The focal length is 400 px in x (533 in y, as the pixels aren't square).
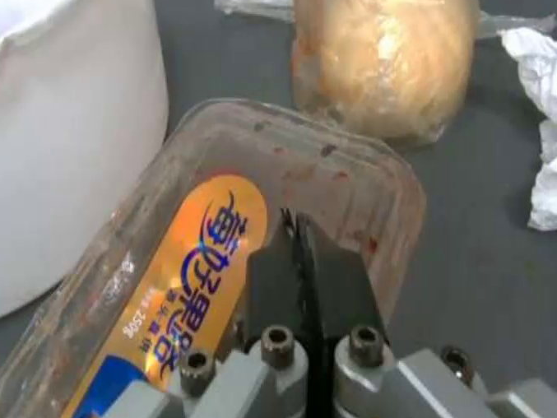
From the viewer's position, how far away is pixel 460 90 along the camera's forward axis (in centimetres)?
20.3

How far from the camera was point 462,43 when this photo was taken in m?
0.20

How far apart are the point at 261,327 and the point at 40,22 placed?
110 mm

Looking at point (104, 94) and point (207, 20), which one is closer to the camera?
point (104, 94)

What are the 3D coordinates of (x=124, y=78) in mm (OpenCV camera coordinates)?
(-72, -46, 187)

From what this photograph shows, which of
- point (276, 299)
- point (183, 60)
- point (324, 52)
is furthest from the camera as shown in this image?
point (183, 60)

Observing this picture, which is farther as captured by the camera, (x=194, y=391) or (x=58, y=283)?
(x=58, y=283)

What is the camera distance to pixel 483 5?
26.6 cm

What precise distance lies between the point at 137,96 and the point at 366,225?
0.12 metres

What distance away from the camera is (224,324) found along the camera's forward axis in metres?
0.16

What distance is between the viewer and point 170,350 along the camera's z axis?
151 mm

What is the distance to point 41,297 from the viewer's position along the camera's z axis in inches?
7.61

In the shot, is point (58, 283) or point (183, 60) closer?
point (58, 283)

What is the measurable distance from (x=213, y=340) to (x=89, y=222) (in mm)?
81

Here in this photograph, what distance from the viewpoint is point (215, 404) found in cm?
7.0

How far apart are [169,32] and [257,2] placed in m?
0.07

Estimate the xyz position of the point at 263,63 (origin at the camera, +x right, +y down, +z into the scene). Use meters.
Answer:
(-0.010, -0.072, 0.268)

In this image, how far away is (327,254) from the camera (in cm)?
11.7

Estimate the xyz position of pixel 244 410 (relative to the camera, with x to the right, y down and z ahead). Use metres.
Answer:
(-0.006, 0.027, 0.069)

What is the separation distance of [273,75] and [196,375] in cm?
19.9

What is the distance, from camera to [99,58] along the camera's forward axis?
16.8 cm

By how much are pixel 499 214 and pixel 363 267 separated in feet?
0.32

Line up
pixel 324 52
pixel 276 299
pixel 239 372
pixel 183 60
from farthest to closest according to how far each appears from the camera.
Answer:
pixel 183 60
pixel 324 52
pixel 276 299
pixel 239 372
